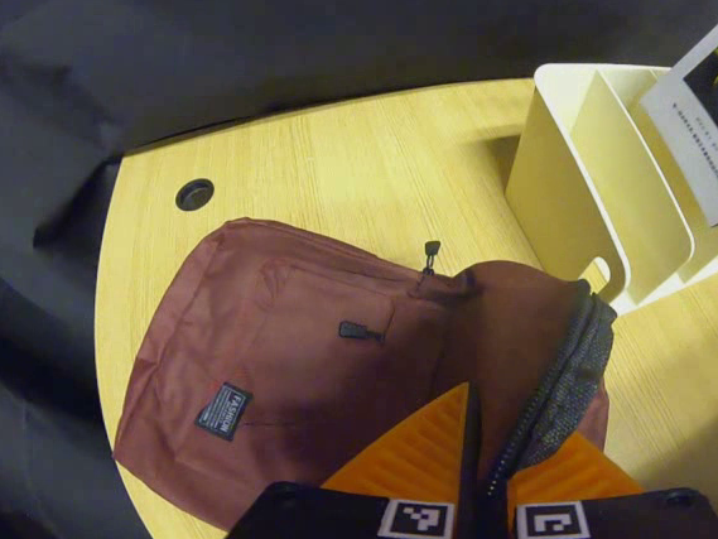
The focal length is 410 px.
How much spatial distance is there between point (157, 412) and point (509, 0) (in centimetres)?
60.0

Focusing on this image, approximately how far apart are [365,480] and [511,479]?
37mm

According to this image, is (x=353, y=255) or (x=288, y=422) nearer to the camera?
(x=288, y=422)

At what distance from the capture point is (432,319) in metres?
0.328

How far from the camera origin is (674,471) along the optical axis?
27.0 cm

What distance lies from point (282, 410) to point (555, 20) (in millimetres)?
601

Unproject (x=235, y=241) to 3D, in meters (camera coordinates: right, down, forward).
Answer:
(-0.110, -0.025, 0.343)

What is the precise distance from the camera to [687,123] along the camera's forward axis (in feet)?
0.857

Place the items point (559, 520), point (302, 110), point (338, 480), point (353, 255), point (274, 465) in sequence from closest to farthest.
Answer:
point (559, 520) → point (338, 480) → point (274, 465) → point (353, 255) → point (302, 110)

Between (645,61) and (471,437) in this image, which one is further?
(645,61)

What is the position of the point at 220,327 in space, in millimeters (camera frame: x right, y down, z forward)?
(-118, 55, 322)

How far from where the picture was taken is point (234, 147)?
0.522m

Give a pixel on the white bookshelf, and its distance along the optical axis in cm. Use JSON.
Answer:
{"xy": [603, 177], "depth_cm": 36.6}

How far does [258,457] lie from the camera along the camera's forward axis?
274 millimetres

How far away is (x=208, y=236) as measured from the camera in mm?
344

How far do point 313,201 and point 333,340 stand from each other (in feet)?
0.698

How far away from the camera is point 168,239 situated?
1.495 ft

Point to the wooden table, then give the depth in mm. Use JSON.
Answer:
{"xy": [376, 153], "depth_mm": 498}

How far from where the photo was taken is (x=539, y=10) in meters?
0.380
